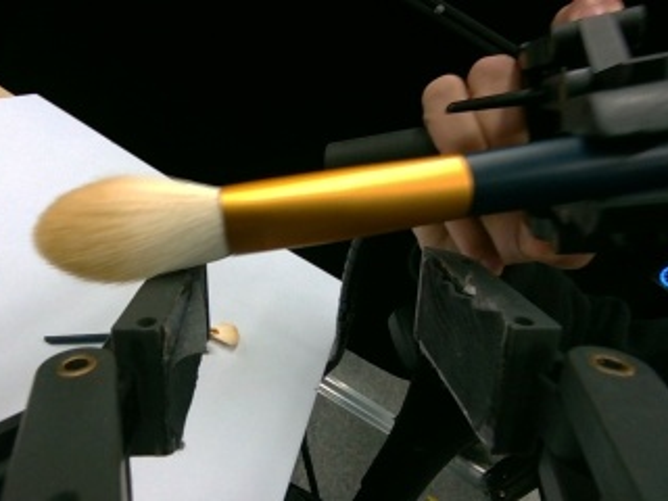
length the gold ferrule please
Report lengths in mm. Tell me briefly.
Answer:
Looks like 47 millimeters.
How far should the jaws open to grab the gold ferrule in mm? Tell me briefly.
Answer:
Around 14 millimeters, I'd say.
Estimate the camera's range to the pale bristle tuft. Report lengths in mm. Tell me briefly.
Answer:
I'd say 86 millimeters.
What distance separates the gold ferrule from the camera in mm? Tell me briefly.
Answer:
Estimated at 87 millimeters.
